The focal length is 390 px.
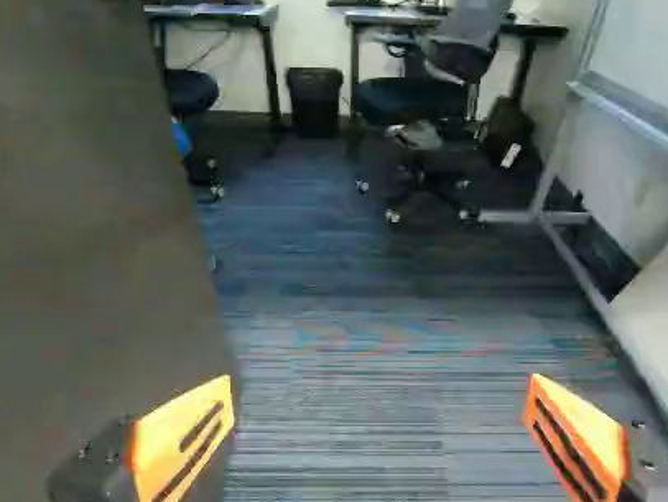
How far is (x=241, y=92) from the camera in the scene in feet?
9.922

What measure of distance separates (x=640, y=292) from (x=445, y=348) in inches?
27.50

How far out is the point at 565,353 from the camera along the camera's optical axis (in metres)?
1.264

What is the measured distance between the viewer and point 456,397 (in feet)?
3.711

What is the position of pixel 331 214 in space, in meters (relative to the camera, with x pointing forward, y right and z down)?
(2.044, -0.010, -0.179)

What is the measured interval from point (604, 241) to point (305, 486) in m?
1.651

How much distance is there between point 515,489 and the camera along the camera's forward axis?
89.9 centimetres

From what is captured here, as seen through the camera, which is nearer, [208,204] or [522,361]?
[522,361]

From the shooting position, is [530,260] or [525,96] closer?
[530,260]

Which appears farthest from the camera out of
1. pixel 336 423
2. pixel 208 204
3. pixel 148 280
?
pixel 208 204

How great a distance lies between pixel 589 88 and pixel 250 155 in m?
1.916

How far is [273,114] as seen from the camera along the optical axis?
116.20 inches

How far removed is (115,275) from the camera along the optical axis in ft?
1.700

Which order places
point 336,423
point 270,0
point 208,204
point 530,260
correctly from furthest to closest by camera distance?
point 270,0, point 208,204, point 530,260, point 336,423

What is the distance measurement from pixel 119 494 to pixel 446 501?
1.007m

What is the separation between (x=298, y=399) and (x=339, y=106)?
2.382 m

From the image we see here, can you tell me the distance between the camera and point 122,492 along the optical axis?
112 millimetres

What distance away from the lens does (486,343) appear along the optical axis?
51.62 inches

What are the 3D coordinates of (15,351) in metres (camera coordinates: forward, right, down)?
(0.353, -0.274, 0.088)

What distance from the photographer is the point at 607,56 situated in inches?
53.52

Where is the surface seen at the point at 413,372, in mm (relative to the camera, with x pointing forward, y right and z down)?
(1214, 256, 393)

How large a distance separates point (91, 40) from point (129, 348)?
0.370 m

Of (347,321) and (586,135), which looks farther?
(586,135)
